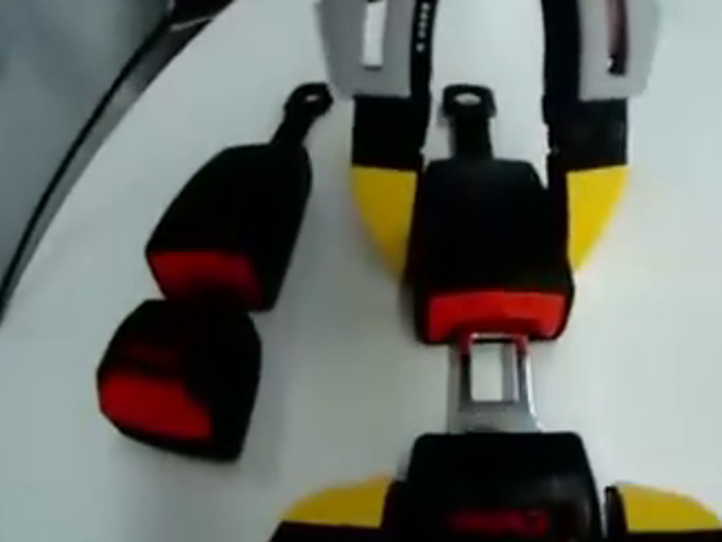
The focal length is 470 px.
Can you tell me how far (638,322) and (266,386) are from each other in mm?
135

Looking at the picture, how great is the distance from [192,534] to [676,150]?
0.279 m

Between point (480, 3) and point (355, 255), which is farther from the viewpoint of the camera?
point (480, 3)

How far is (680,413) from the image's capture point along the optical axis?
0.125 metres

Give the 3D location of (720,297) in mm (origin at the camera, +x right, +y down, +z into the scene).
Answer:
(142, 11, 148)

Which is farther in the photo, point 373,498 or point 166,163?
point 166,163

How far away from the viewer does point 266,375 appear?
0.158m

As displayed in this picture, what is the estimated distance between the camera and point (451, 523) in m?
0.095

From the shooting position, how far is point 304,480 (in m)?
0.134

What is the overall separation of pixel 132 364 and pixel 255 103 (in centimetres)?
18.9

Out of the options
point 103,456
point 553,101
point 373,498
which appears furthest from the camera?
point 103,456

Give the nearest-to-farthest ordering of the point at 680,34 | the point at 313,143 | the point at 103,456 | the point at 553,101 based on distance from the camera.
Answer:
1. the point at 553,101
2. the point at 103,456
3. the point at 313,143
4. the point at 680,34

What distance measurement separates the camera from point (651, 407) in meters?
0.129

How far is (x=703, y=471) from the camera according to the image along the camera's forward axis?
11.1 cm

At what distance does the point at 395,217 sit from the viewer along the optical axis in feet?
0.484

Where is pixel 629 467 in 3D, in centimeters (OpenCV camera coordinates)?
(8.0, 6.2, 11.9)

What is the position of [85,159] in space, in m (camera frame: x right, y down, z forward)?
(-0.185, -0.071, 0.266)

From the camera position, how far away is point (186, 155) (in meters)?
0.246

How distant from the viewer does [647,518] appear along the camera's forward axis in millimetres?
72

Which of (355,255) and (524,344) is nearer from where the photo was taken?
(524,344)

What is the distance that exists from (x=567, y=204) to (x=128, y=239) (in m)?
0.194

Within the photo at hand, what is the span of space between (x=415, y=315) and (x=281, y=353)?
0.050 metres

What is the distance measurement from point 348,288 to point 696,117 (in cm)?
23.6
